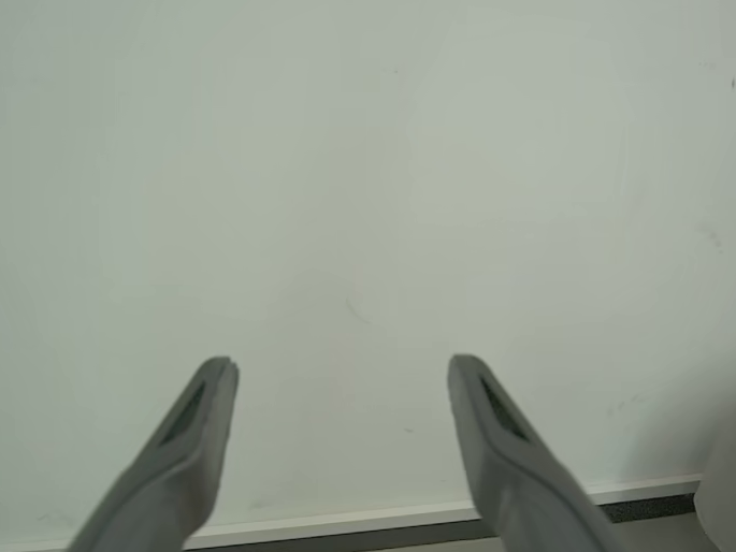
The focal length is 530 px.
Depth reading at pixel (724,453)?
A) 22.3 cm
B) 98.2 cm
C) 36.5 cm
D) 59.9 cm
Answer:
D) 59.9 cm
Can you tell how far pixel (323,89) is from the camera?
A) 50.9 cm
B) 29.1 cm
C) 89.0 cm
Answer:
A) 50.9 cm
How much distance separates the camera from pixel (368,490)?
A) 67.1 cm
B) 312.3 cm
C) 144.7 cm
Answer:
A) 67.1 cm
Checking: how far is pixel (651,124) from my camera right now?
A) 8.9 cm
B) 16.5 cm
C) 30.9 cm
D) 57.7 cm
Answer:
D) 57.7 cm
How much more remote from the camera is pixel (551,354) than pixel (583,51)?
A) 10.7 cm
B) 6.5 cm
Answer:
A) 10.7 cm
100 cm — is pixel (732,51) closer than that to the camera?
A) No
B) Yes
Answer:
B) Yes
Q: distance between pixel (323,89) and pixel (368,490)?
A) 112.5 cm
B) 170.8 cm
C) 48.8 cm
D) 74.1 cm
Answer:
C) 48.8 cm
